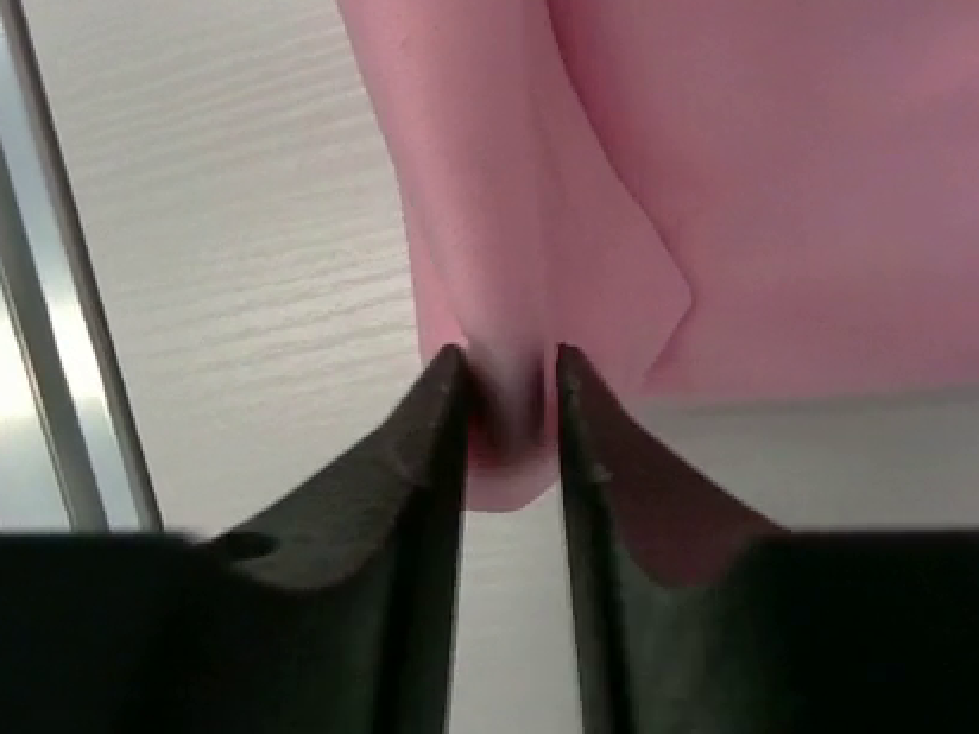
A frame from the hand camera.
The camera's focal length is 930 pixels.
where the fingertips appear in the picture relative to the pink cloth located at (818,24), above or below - below
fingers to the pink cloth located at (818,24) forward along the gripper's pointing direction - 6.8 cm
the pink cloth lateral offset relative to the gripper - right 6.0 cm
